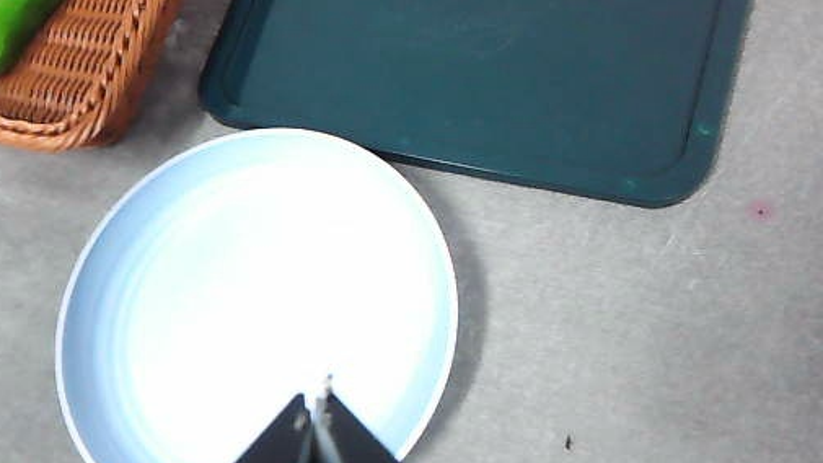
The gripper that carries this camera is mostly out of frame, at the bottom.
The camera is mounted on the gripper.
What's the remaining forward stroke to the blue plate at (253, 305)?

Estimated 23.8 cm.

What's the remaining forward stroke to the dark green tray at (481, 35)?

Estimated 29.9 cm.

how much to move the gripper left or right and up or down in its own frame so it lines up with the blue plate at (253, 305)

Move 3.2 cm left and 8.0 cm down.

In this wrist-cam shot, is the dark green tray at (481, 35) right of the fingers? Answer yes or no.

Yes.

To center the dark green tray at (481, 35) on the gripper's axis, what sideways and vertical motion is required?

It's 8.7 cm right and 4.7 cm up.

